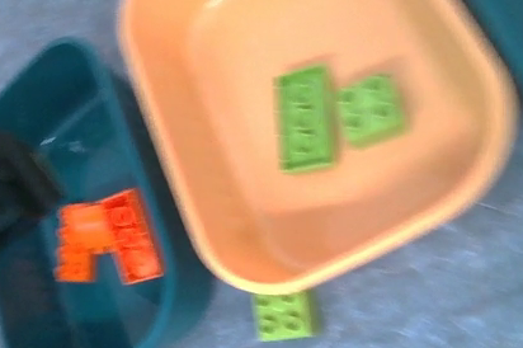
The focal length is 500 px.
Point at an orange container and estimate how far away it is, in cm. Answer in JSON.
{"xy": [264, 6], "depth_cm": 34.4}
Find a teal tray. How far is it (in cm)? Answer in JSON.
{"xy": [70, 333], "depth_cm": 40.1}
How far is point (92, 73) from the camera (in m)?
0.394
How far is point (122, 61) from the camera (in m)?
0.419
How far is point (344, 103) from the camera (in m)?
0.281
